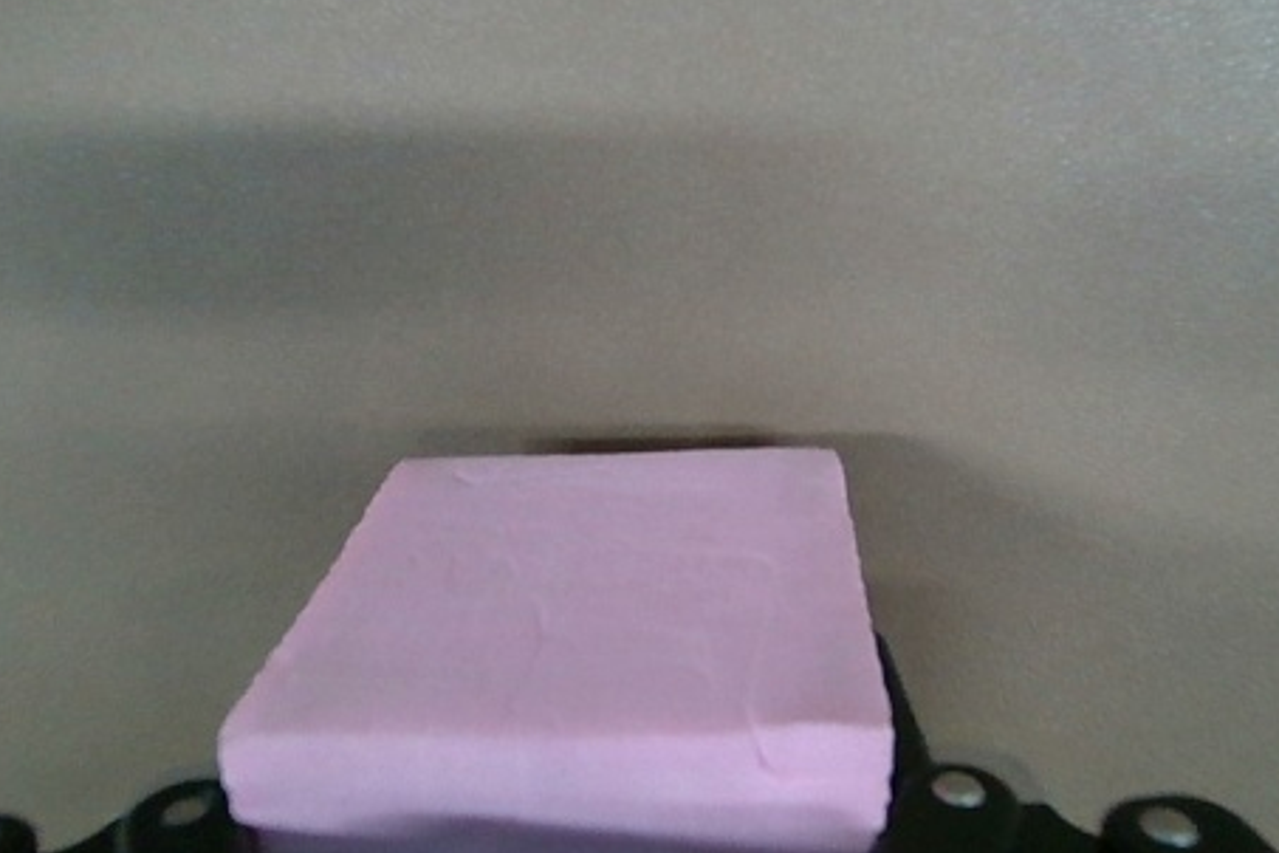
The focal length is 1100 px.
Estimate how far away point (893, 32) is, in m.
0.160
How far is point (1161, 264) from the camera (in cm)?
16.0
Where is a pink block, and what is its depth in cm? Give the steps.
Pixel: (594, 639)
Endpoints: (275, 651), (873, 651)
Apparent span = 873 − 275 = 598 px
Physical span ≈ 6.2 cm
Depth = focal length × physical span ÷ apparent span = 1100 × 6.2 ÷ 598 = 11.4 cm
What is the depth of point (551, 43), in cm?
16.7
